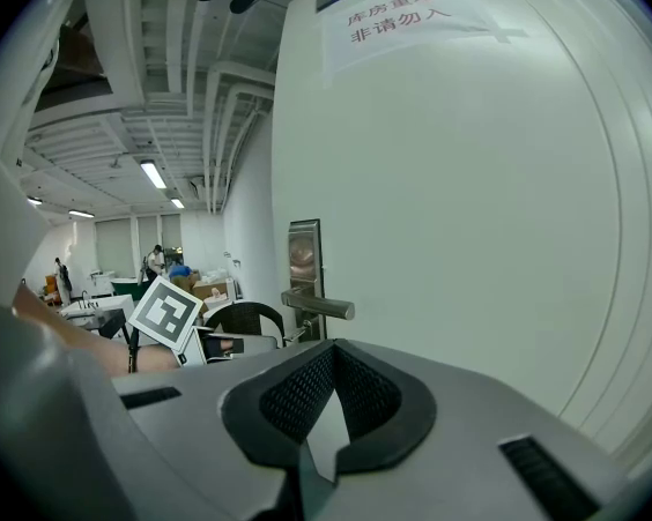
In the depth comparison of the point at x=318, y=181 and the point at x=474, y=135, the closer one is the point at x=474, y=135.
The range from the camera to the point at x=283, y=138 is 31.1 cm.
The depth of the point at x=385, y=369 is 7.1 cm.
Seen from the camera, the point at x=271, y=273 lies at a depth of 149.9 cm.
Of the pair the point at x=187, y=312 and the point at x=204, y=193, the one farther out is the point at x=204, y=193.
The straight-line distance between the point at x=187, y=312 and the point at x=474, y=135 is 38.7 cm.
